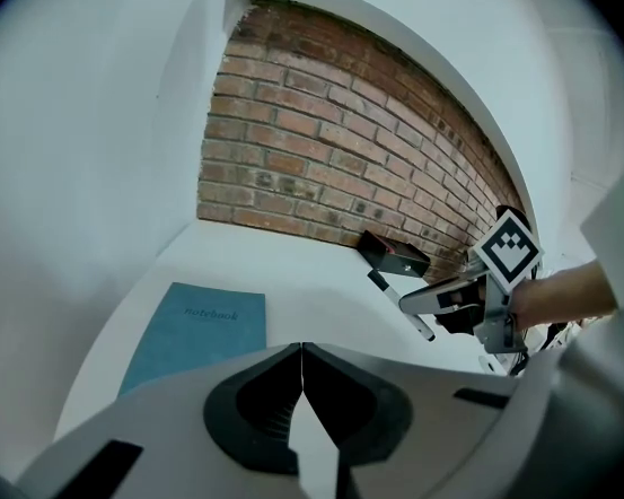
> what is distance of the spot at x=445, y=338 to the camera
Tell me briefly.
About 32.0 cm.
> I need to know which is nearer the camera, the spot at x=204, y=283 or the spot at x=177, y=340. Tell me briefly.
the spot at x=177, y=340
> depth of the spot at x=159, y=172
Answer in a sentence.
Its depth is about 24.5 cm.
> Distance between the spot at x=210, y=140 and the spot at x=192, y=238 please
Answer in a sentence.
That's roughly 26.9 cm.
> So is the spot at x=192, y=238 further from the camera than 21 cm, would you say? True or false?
True
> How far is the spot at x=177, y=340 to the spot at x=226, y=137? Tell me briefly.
About 47.3 cm.
